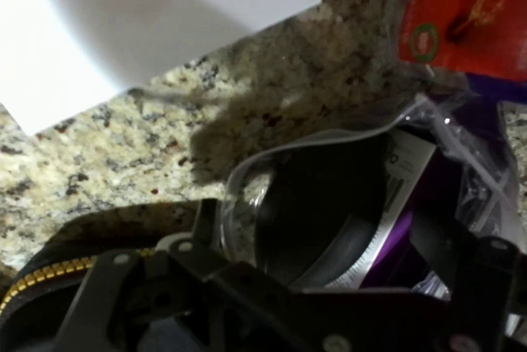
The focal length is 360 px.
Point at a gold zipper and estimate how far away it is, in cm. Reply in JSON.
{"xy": [78, 264], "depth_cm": 14.2}
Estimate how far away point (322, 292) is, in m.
0.097
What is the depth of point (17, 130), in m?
0.143
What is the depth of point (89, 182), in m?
0.162
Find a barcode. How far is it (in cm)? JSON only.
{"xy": [395, 182], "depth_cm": 16.0}
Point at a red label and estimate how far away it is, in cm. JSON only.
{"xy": [484, 37], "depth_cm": 12.7}
